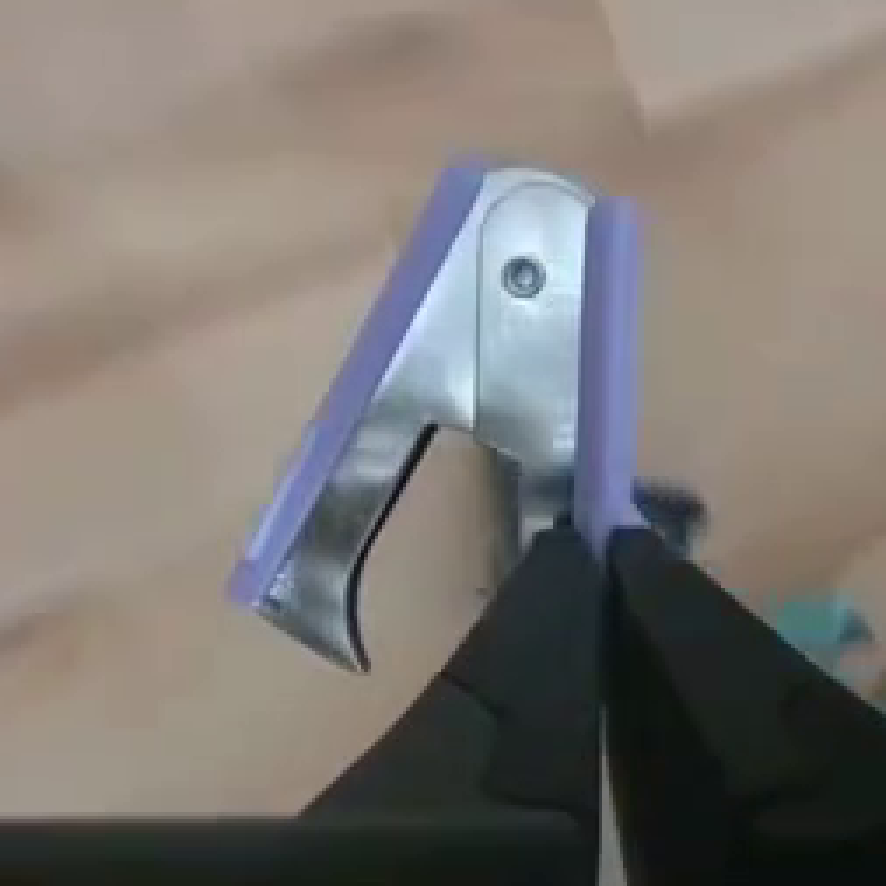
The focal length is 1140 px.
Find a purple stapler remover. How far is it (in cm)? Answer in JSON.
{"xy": [464, 355], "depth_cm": 11.5}
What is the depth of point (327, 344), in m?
0.27
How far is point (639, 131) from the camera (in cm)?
30.5
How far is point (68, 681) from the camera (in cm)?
24.7
